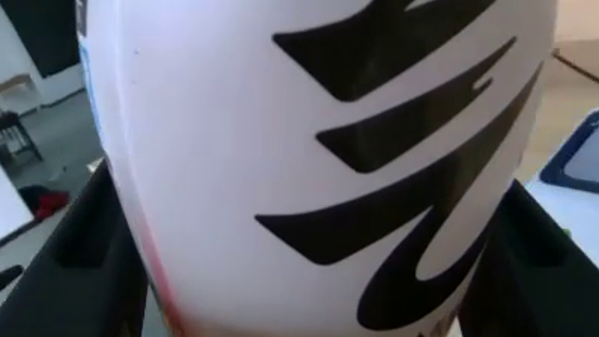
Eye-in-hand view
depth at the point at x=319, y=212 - 6.5 cm.
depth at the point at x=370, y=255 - 7.0 cm.
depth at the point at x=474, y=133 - 6.6 cm.
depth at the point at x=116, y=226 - 8.9 cm.
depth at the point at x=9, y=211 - 360.7 cm.
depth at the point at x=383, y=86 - 5.8 cm.
